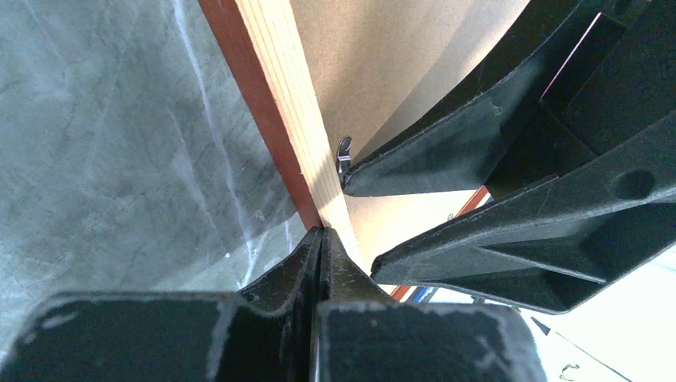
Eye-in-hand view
Looking at pixel (444, 132) and pixel (46, 230), the one further back is pixel (444, 132).
In camera coordinates, pixel (244, 28) has a depth of 8.1 cm.
As for pixel (648, 308) and pixel (469, 165), the farther away is pixel (648, 308).
Between pixel (498, 25) and pixel (336, 205), the one closer to the camera is pixel (336, 205).
The estimated distance from pixel (244, 28) to pixel (46, 230) is 7.0 cm.
